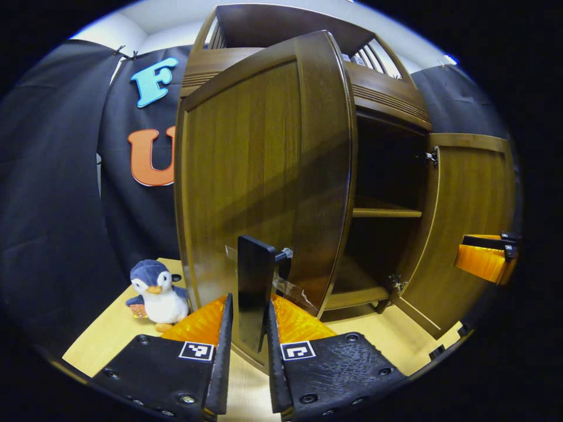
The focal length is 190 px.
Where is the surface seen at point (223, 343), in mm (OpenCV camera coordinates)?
(-25, 76, 69)

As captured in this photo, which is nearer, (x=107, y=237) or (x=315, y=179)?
(x=315, y=179)

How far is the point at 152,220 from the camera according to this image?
0.652 meters

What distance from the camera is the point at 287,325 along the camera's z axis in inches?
3.59

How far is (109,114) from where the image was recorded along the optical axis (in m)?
0.442

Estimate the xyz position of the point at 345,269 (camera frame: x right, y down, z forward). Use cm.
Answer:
(21.9, 21.8, 57.8)

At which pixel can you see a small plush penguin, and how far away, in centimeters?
(159, 292), 29.6 centimeters

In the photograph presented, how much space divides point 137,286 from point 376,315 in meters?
0.645

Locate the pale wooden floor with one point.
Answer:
(112, 340)

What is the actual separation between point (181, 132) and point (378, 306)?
69.1cm

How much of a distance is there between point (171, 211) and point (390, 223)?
782 millimetres

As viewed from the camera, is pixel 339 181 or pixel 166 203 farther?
pixel 166 203

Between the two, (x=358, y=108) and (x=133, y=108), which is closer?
(x=358, y=108)

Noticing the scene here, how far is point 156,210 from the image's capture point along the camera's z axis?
64.6cm

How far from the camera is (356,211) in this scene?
31.8 cm

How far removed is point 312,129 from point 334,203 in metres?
0.061

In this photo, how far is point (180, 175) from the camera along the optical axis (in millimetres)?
248

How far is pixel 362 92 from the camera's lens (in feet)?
0.854

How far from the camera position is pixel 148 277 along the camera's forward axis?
28.6cm
